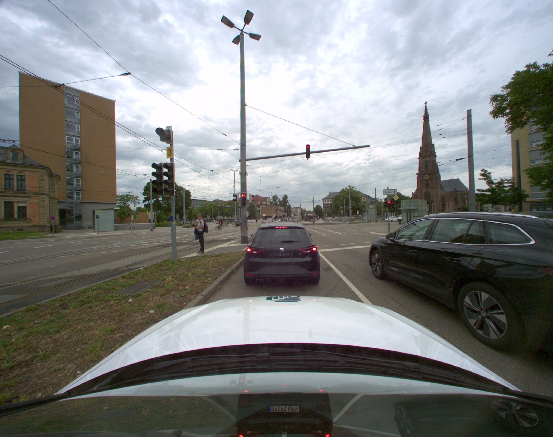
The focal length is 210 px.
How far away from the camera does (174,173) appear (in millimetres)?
6972

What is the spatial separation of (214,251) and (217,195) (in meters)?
23.5

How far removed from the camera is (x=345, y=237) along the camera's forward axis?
17.5 m

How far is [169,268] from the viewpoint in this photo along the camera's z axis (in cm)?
645

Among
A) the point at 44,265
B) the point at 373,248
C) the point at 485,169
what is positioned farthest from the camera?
the point at 485,169

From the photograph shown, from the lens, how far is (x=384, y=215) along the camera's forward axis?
246ft

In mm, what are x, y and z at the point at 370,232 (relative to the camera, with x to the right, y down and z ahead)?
(9676, 1624, 22274)

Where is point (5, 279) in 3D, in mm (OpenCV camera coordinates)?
(-7982, 1775, 6014)

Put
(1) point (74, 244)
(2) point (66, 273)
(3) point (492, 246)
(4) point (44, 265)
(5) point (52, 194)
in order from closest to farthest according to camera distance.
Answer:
(3) point (492, 246), (2) point (66, 273), (4) point (44, 265), (1) point (74, 244), (5) point (52, 194)

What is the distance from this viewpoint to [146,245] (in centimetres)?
1438

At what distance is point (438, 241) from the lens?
3.33 metres

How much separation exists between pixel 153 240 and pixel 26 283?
14.2 m

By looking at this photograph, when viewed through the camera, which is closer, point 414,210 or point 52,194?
point 414,210

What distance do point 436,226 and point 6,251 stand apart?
72.1 feet

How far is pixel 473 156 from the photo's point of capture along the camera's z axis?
56.9 feet

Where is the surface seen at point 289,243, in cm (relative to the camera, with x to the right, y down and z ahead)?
(19, 55, 435)

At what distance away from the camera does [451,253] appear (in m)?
2.99

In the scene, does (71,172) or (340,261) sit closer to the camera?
(340,261)

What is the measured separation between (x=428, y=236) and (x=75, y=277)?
9.01 m

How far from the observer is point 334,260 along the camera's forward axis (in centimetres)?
748

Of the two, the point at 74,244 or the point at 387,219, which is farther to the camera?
the point at 387,219

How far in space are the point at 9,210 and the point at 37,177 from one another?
939 cm

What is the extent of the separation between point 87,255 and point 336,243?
13.7 metres
